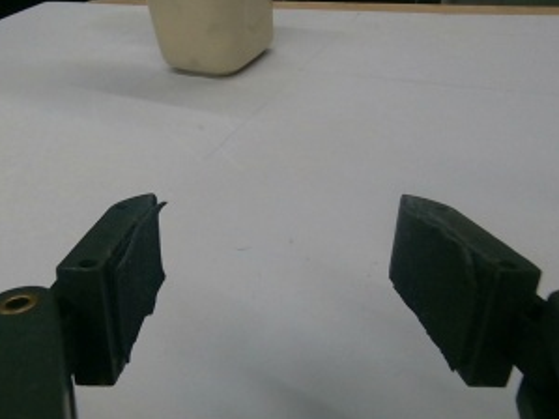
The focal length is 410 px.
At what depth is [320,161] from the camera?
0.737 ft

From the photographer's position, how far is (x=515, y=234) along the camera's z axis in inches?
6.84

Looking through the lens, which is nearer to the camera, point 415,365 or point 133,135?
point 415,365

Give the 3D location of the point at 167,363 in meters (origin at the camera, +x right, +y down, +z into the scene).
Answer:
(-0.040, 0.054, 0.139)

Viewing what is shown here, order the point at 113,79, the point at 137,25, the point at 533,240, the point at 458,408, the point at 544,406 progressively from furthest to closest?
1. the point at 137,25
2. the point at 113,79
3. the point at 533,240
4. the point at 458,408
5. the point at 544,406

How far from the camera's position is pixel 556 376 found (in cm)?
6.5

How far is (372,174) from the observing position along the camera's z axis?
21.2 centimetres

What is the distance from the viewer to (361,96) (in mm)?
278

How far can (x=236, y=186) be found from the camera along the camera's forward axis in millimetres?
214

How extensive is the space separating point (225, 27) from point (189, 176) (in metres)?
0.136

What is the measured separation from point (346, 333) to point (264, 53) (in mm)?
281

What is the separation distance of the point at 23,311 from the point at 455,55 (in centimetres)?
33.5

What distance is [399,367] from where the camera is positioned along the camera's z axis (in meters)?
0.134

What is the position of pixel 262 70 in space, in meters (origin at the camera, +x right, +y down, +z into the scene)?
(-0.014, -0.113, 0.329)

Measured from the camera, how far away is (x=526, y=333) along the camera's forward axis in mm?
72

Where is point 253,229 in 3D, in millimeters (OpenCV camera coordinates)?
(-12, 9, 188)

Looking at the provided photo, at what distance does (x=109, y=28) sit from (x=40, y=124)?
226 mm

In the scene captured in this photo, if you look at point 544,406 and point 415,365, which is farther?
point 415,365

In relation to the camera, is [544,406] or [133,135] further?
[133,135]

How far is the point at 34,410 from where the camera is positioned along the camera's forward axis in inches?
1.82

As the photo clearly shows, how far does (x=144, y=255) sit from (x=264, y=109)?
20.5 centimetres

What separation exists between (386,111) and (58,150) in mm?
214

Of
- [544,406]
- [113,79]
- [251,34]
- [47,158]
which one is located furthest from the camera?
[113,79]
